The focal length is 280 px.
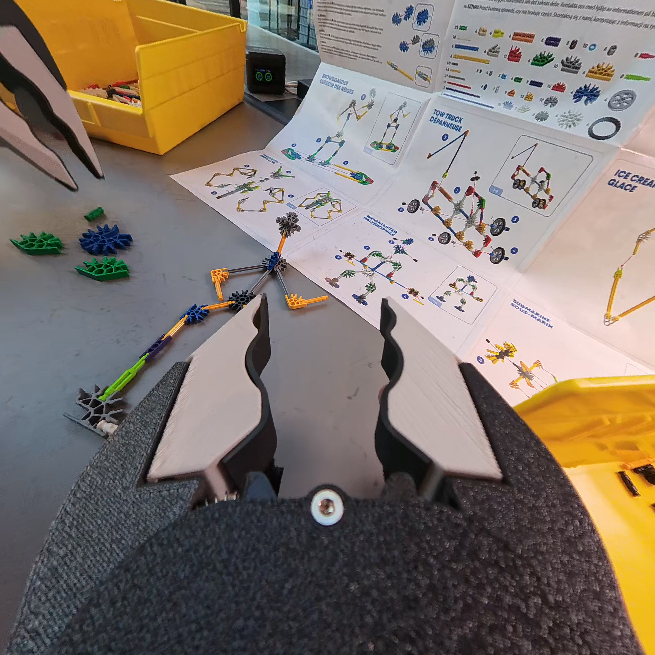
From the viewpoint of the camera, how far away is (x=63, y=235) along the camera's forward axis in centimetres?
24.8

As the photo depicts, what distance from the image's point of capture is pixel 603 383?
0.323 ft

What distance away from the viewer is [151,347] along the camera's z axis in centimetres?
19.0

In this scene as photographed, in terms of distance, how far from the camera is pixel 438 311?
257mm

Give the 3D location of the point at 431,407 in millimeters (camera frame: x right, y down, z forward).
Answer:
(28, 22, 77)

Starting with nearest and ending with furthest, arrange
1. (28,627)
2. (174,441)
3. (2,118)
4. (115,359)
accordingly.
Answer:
1. (28,627)
2. (174,441)
3. (115,359)
4. (2,118)

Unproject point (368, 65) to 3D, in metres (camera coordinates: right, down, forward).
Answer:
(0.049, -0.319, 0.343)

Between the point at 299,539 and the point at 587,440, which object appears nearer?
the point at 299,539

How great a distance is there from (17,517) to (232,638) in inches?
6.75

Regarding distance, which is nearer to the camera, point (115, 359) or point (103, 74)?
point (115, 359)

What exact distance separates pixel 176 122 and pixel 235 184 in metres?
0.12

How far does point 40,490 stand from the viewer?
0.14m

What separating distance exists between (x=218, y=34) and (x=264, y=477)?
1.815 feet

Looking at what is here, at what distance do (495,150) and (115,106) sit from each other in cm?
40.6

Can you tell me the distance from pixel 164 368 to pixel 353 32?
1.399 feet

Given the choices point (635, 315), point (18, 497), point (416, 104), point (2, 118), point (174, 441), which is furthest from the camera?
point (416, 104)

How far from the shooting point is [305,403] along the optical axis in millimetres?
186

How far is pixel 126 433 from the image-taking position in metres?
0.07

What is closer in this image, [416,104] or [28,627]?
[28,627]

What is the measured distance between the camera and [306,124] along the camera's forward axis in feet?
1.32

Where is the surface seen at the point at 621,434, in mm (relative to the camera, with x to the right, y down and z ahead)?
(148, 54, 141)

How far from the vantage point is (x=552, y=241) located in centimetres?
27.4
